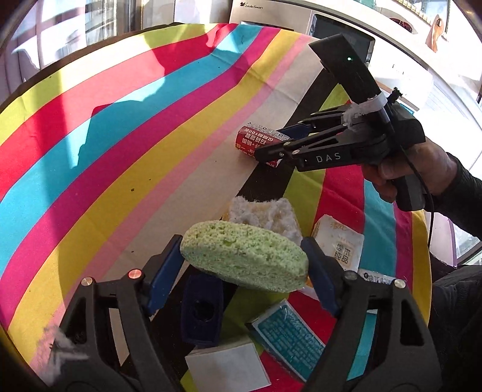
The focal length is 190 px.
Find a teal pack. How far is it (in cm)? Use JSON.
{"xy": [289, 335], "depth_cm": 9.7}
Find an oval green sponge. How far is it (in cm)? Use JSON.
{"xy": [244, 259], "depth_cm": 8.0}
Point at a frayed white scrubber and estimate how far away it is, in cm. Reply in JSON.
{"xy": [265, 214], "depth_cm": 14.8}
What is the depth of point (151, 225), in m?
0.165
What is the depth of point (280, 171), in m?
0.230
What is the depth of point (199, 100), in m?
0.279
